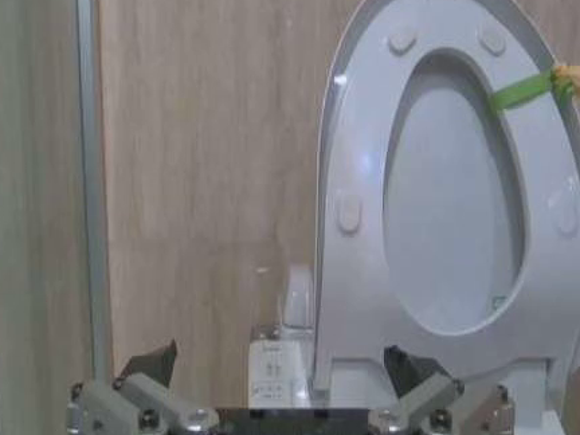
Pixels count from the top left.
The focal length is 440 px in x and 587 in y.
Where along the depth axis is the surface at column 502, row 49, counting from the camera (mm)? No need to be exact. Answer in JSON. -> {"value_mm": 633}
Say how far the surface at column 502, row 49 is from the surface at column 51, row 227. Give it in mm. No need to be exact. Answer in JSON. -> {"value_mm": 774}
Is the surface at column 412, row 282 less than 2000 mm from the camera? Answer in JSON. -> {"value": true}
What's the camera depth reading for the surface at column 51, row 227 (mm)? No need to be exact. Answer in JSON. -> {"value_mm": 768}
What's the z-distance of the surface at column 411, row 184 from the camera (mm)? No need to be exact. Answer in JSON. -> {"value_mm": 663}
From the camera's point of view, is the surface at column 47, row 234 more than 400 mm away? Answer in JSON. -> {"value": true}
